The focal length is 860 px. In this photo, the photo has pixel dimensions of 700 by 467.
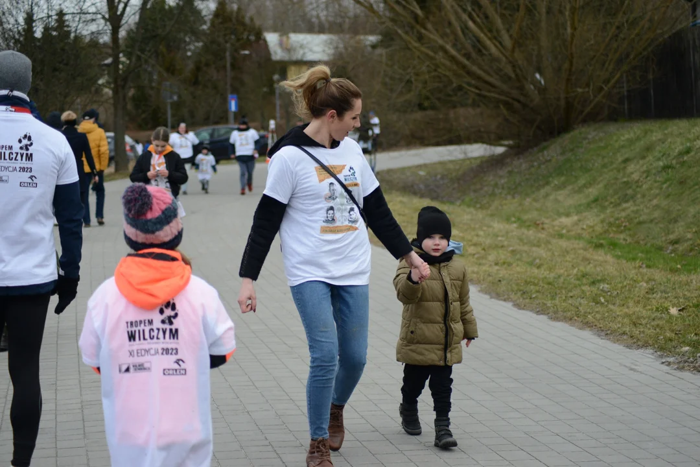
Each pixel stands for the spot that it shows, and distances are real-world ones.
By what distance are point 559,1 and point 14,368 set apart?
17.5 m

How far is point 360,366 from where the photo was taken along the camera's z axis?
4461 millimetres

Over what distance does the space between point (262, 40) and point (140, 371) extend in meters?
64.4

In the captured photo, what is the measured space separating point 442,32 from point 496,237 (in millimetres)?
10458

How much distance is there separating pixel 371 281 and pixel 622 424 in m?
5.18

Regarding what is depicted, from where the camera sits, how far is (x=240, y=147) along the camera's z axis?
19141mm

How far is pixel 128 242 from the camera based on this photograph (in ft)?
9.87

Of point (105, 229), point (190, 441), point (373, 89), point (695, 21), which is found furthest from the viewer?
point (373, 89)

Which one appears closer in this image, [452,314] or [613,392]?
[452,314]

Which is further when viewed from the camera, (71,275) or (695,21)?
(695,21)

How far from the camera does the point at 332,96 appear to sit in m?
4.25

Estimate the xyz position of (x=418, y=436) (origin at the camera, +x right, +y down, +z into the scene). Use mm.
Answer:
(396, 1176, 4984)

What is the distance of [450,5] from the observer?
20078 mm

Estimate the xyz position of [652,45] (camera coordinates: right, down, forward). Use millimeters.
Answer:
(6854, -4254, 19516)

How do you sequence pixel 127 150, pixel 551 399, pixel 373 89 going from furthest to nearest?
pixel 127 150 > pixel 373 89 > pixel 551 399

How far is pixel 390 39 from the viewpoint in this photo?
3028 cm

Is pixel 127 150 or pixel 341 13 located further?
pixel 127 150

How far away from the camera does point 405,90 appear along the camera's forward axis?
25672mm

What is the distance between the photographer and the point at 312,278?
4211mm

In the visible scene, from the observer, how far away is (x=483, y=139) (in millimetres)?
23953

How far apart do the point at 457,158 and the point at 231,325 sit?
27745 millimetres

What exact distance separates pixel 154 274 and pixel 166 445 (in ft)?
1.87

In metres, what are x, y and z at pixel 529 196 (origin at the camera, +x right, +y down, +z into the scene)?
(3.91, -0.80, 18.72)
